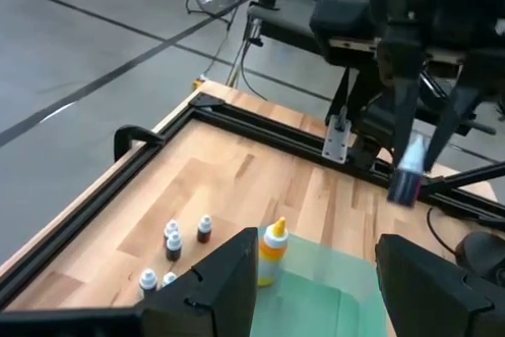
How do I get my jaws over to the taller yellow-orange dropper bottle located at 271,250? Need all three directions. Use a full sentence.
Measured from the fingertips in the gripper frame, the taller yellow-orange dropper bottle located at 271,250 lies 3.5 cm left, 15.3 cm down and 25.1 cm forward.
